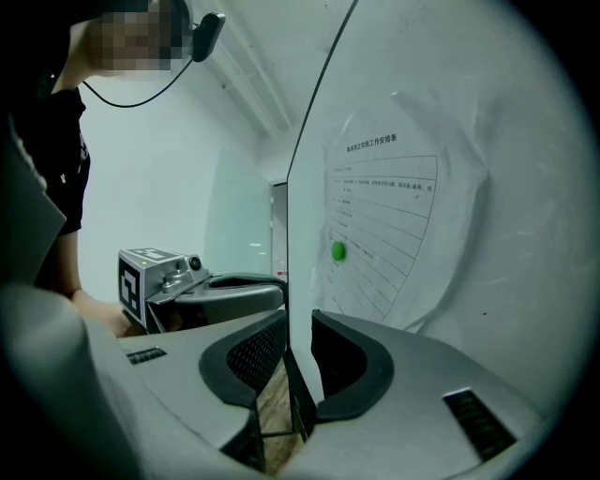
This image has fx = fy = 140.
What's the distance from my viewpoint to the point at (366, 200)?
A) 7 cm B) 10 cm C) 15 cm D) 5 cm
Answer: C
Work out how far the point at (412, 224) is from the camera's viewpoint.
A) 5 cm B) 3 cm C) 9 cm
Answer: C
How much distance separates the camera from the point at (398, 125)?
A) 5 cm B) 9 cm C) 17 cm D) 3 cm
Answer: B
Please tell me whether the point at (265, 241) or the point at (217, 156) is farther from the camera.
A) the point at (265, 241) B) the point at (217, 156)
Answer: A
